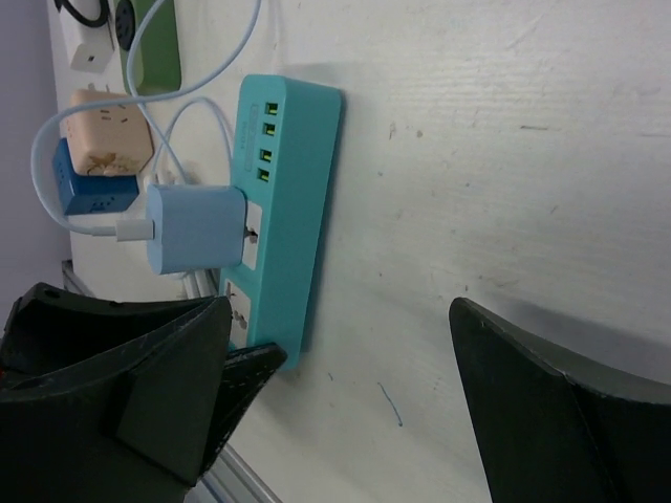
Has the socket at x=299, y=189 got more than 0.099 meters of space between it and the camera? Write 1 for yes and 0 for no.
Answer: 1
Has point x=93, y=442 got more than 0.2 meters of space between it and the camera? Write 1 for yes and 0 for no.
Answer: 0
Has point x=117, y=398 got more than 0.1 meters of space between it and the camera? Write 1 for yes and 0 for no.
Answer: 0
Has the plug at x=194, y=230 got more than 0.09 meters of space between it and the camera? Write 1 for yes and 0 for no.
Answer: 1
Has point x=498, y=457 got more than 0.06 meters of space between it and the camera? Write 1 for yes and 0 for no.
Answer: 1
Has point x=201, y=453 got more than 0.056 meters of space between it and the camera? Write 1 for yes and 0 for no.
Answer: 1
